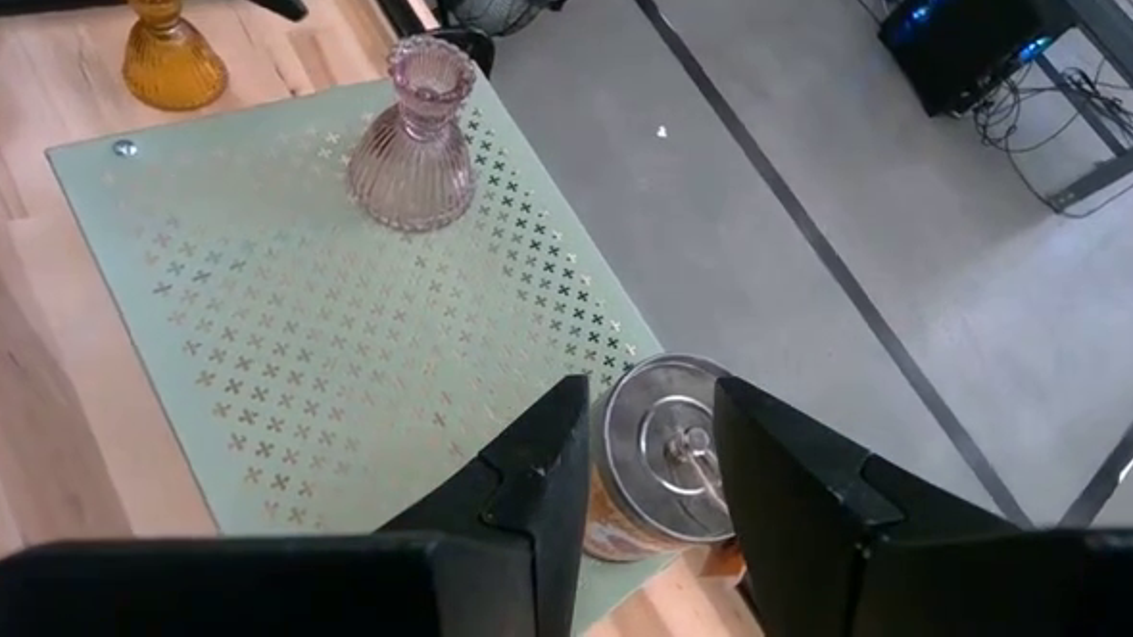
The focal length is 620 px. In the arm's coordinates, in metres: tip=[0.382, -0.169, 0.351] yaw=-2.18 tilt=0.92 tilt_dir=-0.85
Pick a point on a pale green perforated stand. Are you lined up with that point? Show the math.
Pale green perforated stand: at (350, 342)
Going straight down, the gripper lands at: (485, 548)
Error right in the image ≈ -0.075 m
Error up in the image ≈ 0.089 m
Image right, in the arm's axes = (cos(yaw), sin(yaw)) = (cos(-2.18), sin(-2.18)) = (-0.572, -0.820)
Image up, in the arm's axes = (-sin(yaw), cos(yaw)) = (0.820, -0.572)
Move = error right * image right + error up * image up = -0.075 * (-0.572, -0.820) + 0.089 * (0.820, -0.572) = (0.116, 0.011) m
Target = tip + move = (0.382, -0.169) + (0.116, 0.011) = (0.498, -0.158) m
Distance to move = sqrt(0.116^2 + 0.011^2) = 0.117 m
Lined up (within 0.02 m)? 0.117 >= 0.02, so no
